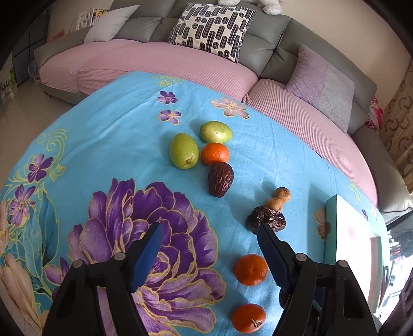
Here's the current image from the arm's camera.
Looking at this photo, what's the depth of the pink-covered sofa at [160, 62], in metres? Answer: Approx. 0.411 metres
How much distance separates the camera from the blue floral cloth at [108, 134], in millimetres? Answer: Approx. 196 millimetres
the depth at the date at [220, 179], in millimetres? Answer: Approx. 187 millimetres
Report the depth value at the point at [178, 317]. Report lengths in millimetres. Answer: Approx. 112 millimetres
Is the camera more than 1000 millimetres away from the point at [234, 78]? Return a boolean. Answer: False
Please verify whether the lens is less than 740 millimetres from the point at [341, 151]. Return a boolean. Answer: True
